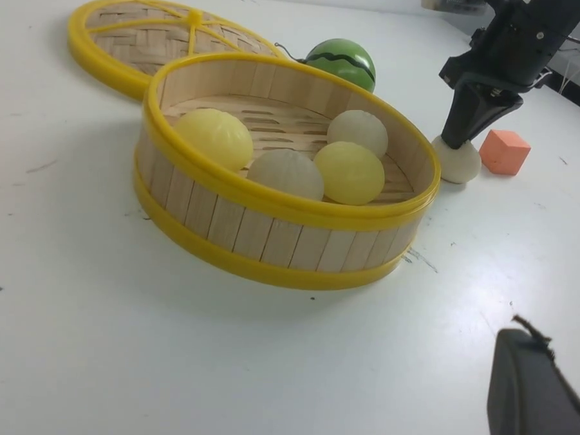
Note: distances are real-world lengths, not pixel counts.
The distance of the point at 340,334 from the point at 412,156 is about 18.6 cm.
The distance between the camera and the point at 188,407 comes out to 29.1 cm.
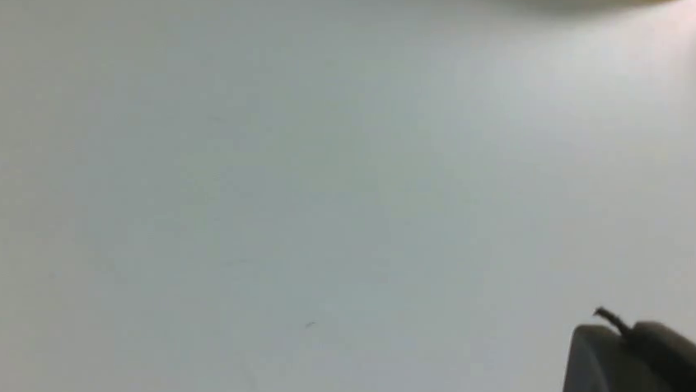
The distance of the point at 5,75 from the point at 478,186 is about 17.6 cm.
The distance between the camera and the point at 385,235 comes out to 28.2 cm.
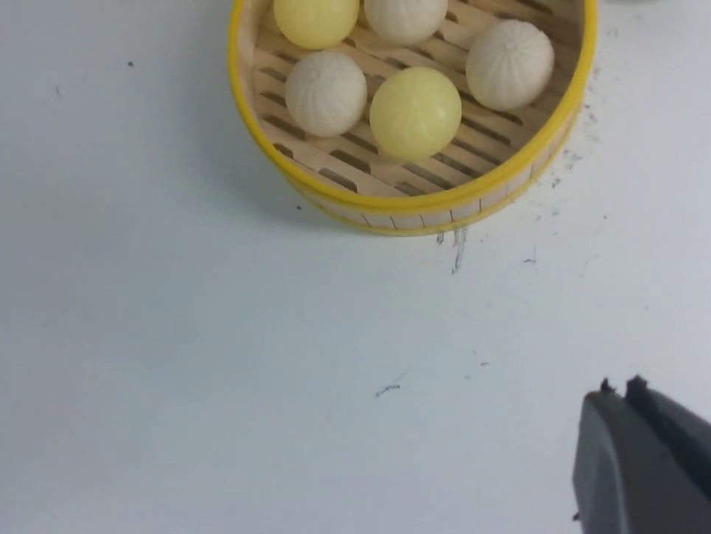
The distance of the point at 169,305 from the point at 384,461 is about 18.9 cm.
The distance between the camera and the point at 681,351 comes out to 39.7 cm.
